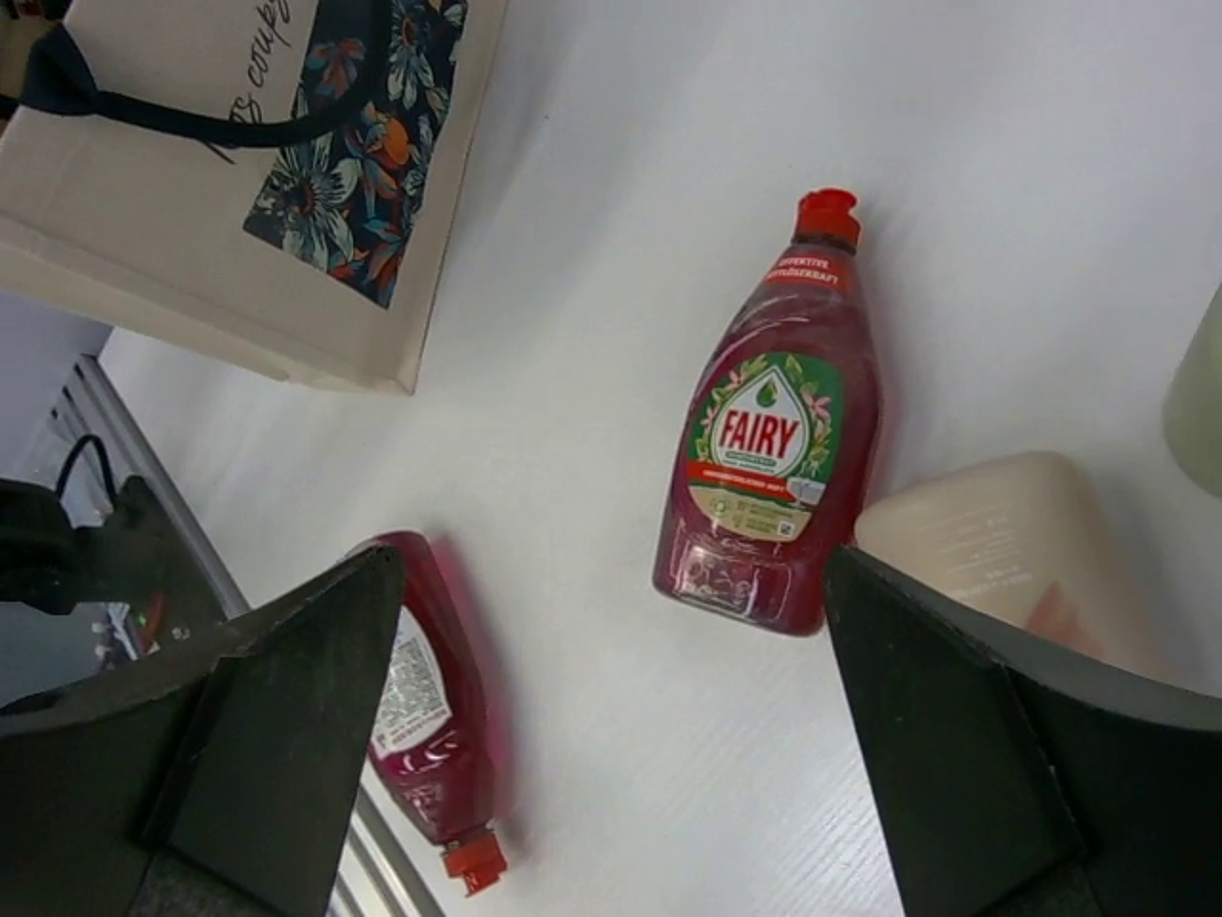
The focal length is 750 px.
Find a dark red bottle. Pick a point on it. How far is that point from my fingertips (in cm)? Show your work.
Where the fingertips would meet: at (609, 564), depth ≈ 14.9 cm
Dark red bottle: at (430, 755), depth ≈ 40.9 cm
Forward = object depth - fingertip depth = 40.9 - 14.9 = 26.0 cm
Right of the fingertips ≈ -10.1 cm
Down from the fingertips ≈ 13.9 cm
Straight-line distance = √(forward² + right² + down²) = √(26.0² + (-10.1)² + 13.9²) = 31.2 cm
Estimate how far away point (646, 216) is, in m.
0.446
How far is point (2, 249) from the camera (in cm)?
32.2
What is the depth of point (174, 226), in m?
0.367
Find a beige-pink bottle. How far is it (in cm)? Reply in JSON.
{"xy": [1007, 535], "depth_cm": 26.8}
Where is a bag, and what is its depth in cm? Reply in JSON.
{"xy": [231, 172], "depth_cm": 38.0}
